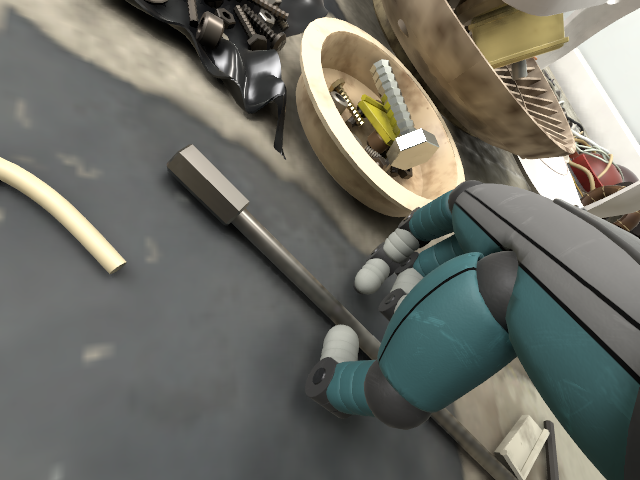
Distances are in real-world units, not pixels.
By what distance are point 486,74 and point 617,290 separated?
220 millimetres

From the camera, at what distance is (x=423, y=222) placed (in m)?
0.136

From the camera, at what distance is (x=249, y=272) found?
0.134 metres

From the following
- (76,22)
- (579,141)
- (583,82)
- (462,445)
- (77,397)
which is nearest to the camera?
(77,397)

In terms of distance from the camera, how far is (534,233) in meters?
0.071

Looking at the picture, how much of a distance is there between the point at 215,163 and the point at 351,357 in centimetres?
9.5

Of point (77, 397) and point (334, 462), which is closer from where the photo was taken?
point (77, 397)

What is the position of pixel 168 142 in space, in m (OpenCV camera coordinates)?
(-0.059, -0.038, 0.135)

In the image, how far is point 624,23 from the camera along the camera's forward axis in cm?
120.6

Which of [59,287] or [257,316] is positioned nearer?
[59,287]

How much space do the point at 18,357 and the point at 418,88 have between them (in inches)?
10.26

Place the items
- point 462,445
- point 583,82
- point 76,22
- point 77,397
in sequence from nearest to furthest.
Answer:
point 77,397 → point 76,22 → point 462,445 → point 583,82

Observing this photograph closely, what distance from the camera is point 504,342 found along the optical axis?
0.070 m

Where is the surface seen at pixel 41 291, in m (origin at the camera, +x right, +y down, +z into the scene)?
(-0.074, 0.014, 0.092)

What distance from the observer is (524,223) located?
7.6cm

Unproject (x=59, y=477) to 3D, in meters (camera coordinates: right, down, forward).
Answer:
(-0.061, 0.055, 0.080)

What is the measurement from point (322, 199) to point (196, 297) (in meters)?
0.086

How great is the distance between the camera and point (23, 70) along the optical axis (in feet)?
0.367

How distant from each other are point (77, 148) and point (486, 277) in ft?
0.415

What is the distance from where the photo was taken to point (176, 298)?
4.46 inches

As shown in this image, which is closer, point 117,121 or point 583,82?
point 117,121

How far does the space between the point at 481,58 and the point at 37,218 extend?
24.9 centimetres

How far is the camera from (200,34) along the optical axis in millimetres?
161
